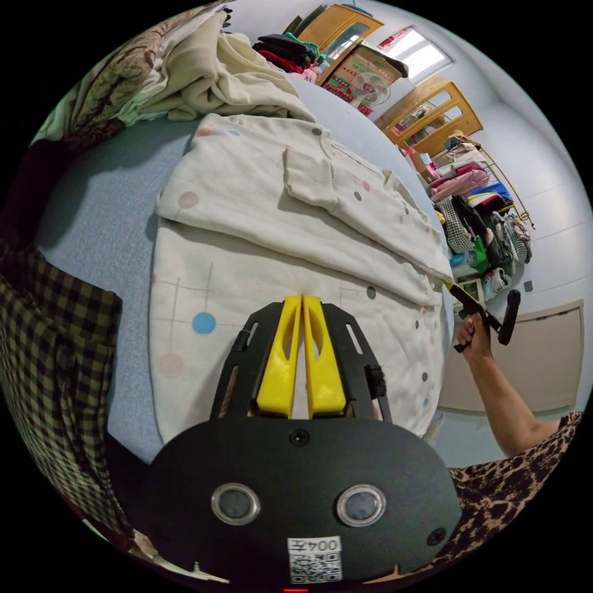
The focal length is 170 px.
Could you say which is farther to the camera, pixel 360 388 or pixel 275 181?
pixel 275 181

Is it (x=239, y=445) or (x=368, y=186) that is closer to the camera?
(x=239, y=445)

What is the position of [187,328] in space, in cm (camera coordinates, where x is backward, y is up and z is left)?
(-12.9, -2.1, 9.3)

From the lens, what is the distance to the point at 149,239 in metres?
0.128

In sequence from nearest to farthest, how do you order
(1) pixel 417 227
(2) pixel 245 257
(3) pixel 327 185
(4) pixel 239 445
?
1. (4) pixel 239 445
2. (2) pixel 245 257
3. (3) pixel 327 185
4. (1) pixel 417 227

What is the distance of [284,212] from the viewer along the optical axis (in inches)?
7.32

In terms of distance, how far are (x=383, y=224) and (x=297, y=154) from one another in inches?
7.33

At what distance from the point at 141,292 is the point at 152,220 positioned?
0.247 feet

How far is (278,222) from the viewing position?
0.588 ft

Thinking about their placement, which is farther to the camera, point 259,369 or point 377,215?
point 377,215

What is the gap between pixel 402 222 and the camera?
1.055 ft

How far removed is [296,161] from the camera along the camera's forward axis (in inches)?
7.85

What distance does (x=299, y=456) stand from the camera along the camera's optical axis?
0.041m

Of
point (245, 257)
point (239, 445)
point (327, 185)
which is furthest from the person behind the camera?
point (327, 185)

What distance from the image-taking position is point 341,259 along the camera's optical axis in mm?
208

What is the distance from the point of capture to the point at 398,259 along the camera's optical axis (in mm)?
281

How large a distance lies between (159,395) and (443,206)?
75.95 inches

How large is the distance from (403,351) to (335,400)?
256 mm

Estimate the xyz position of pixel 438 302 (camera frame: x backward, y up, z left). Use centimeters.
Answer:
(-32.7, 0.0, -32.5)

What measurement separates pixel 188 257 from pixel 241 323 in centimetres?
7.9

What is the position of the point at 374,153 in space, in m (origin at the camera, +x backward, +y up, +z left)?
(-0.367, 0.432, -0.220)

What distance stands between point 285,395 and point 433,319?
411 millimetres

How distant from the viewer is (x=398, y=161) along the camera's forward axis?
46.3 cm
